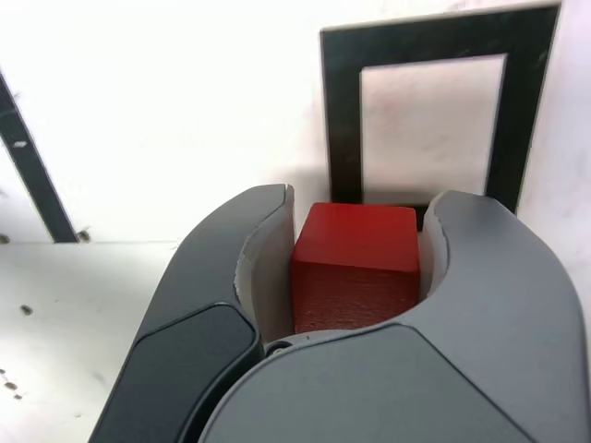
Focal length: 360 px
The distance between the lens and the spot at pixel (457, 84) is 6.4 inches.
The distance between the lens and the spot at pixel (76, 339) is 11.5 inches.
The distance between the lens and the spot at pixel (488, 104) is 6.5 inches.
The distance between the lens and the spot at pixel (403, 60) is 6.4 inches.
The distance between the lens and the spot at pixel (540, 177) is 7.0 inches.
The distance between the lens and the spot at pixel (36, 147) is 8.3 inches.
